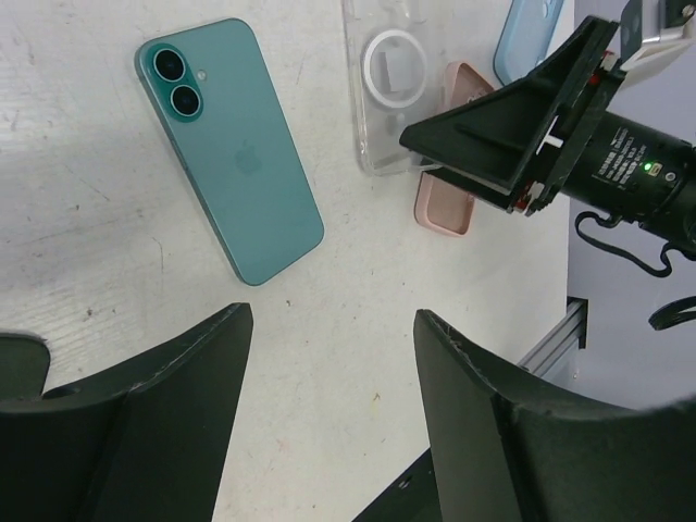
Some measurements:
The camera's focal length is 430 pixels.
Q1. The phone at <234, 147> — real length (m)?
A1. 0.146 m.

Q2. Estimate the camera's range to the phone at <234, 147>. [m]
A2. 0.249 m.

